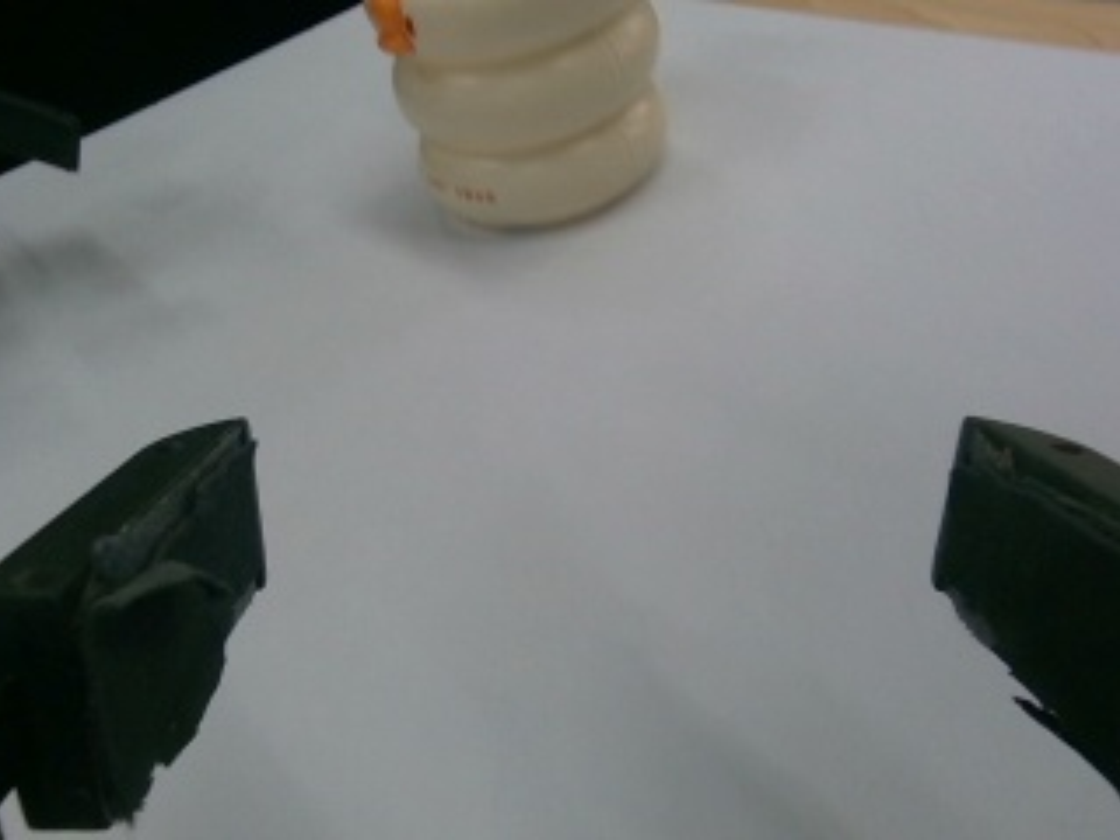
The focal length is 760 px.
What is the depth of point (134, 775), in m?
0.07
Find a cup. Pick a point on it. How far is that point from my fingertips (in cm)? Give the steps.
Where the fingertips would meet: at (584, 464), depth: about 11.2 cm
Cup: at (537, 113), depth: about 25.8 cm
Forward = object depth - fingertip depth = 25.8 - 11.2 = 14.6 cm
Right of the fingertips: about -0.4 cm
Down from the fingertips: about -11.0 cm
Total distance = sqrt(forward^2 + right^2 + down^2) = sqrt(14.6^2 + (-0.4)^2 + (-11.0)^2) = 18.3 cm
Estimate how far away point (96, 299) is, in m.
0.34
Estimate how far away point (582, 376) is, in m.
0.24
